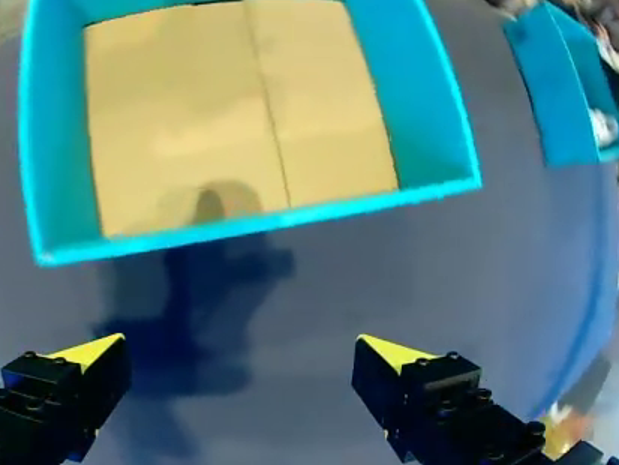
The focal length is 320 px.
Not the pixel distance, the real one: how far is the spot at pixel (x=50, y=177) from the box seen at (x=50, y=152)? 2.3 centimetres
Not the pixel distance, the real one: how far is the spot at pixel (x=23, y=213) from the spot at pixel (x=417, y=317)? 52.8 centimetres
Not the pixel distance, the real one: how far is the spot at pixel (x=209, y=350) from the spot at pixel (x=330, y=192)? 22.9 centimetres
